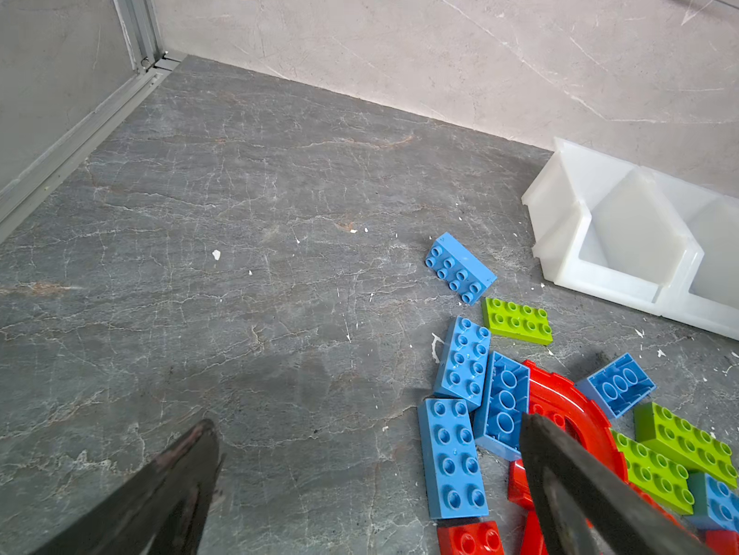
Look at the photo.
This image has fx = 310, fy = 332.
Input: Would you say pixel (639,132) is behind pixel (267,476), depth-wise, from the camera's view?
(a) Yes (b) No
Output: a
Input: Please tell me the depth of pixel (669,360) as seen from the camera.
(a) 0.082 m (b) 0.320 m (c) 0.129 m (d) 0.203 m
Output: b
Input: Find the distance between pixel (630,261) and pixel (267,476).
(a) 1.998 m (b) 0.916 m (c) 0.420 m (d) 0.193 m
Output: c
